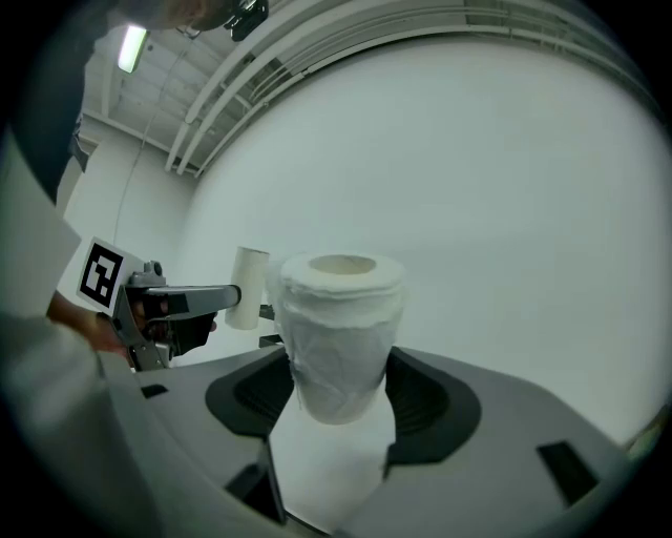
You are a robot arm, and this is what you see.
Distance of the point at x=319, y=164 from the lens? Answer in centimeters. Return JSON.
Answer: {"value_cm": 42.4}
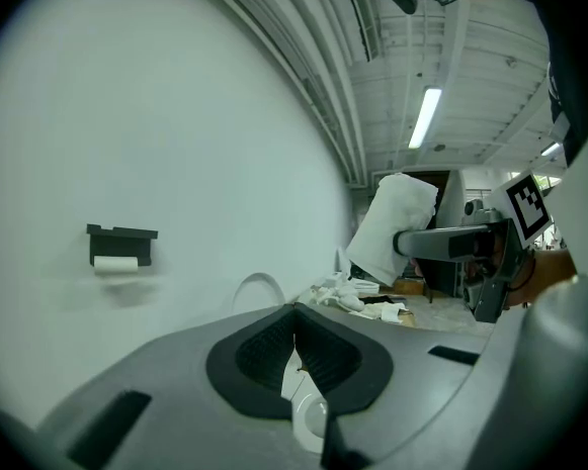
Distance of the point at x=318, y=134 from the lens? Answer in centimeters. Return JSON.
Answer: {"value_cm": 171.2}
